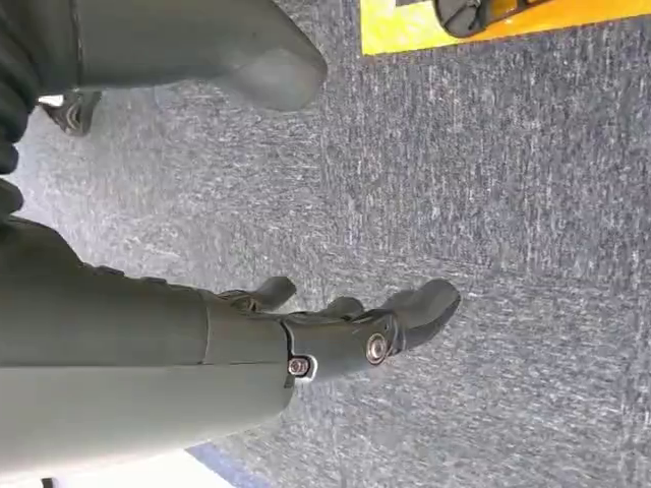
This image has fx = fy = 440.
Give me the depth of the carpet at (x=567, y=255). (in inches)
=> 22.4
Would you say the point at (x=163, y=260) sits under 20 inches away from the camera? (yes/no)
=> No
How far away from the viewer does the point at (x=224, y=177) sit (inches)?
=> 39.1
